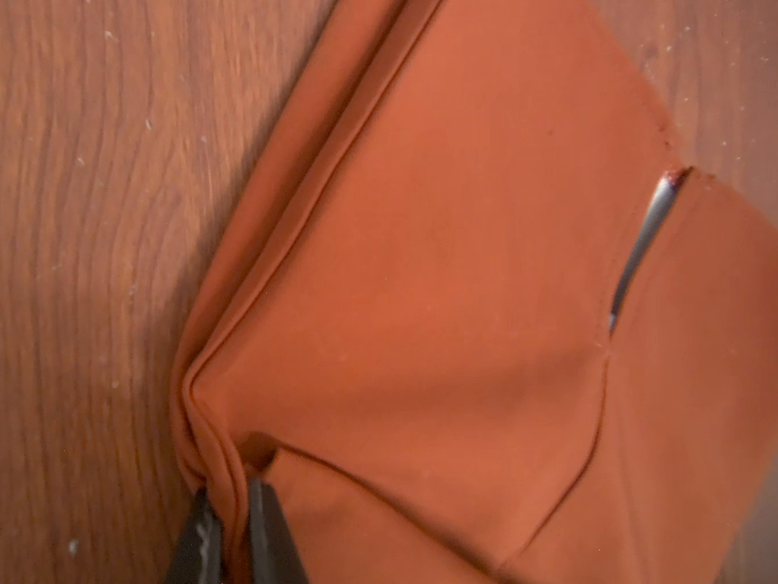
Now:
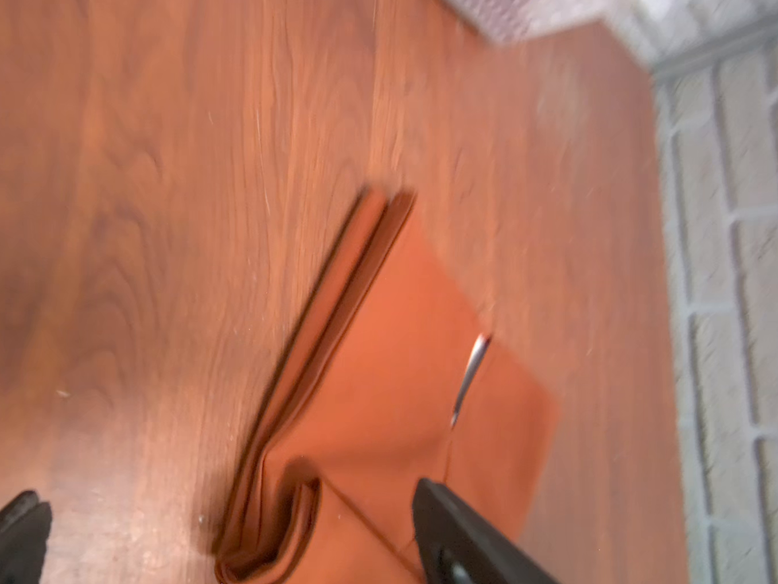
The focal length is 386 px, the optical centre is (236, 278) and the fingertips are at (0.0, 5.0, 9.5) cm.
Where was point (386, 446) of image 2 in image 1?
[469, 372]
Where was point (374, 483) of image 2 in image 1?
[440, 446]
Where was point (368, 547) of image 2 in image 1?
[422, 570]
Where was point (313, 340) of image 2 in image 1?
[296, 158]
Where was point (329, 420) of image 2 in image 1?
[337, 317]
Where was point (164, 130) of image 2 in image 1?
out of view
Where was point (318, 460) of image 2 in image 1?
[315, 399]
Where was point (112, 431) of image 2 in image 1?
out of view
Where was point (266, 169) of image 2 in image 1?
out of view
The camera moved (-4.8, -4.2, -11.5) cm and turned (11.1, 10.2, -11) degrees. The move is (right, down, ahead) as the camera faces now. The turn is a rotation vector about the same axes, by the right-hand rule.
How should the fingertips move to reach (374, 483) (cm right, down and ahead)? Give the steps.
In image 1: (440, 446)
Lens distortion: small, but non-square pixels can throw off triangulation
Depth by eye ≈ 22.8 cm
Right of the camera ≈ 8.2 cm
Down from the camera ≈ 11.3 cm
Offset = (right, down, depth) - fingertips = (8.2, 11.3, 22.8) - (0.0, 5.0, 9.5) = (8.2, 6.3, 13.3) cm
Between the fingers? no
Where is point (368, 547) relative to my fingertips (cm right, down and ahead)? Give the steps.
In image 1: (422, 570)
Lens distortion: small
Without the rotation = (422, 570) rotated by (-11.1, -10.2, 11) degrees = (298, 715)
Disparity in y = 715 - 547 = 168 px
Pixels from centre = 715 - 278 = 437 px
Depth = (focal length * move down - pixels from centre * move ahead) / disparity = (386 * (-4.2) - 437 * (-11.5)) / 168 = (-1621.2 - (-5025.5)) / 168 = 3404.3 / 168 = 20.3 cm
Right of the camera ≈ 7.0 cm
Down from the camera ≈ 13.2 cm
Offset = (right, down, depth) - fingertips = (7.0, 13.2, 20.3) - (0.0, 5.0, 9.5) = (7.0, 8.2, 10.8) cm
Between the fingers? no
